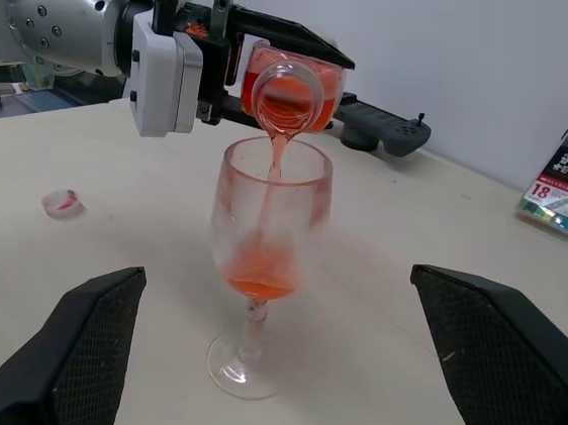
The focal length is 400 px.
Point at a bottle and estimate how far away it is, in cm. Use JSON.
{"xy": [292, 91], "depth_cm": 20.7}
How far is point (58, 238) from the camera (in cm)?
40.9
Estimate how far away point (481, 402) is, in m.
0.075
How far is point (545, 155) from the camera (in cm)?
55.1
